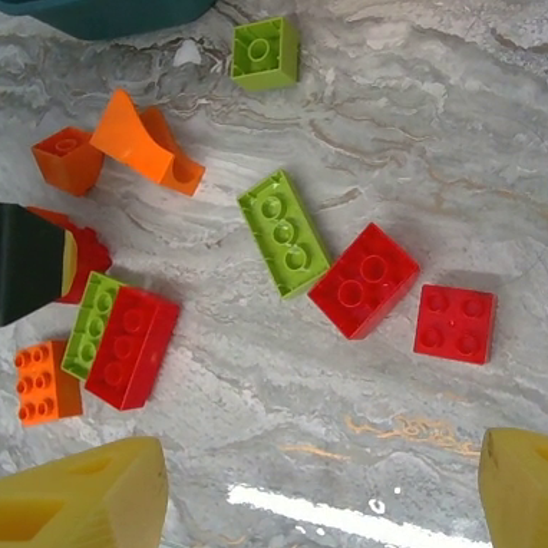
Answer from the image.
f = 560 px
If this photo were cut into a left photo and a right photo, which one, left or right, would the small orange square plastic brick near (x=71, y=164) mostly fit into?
left
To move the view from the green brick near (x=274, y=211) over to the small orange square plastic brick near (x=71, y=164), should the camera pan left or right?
left
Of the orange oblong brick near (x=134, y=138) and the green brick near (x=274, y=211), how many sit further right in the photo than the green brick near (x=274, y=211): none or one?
none
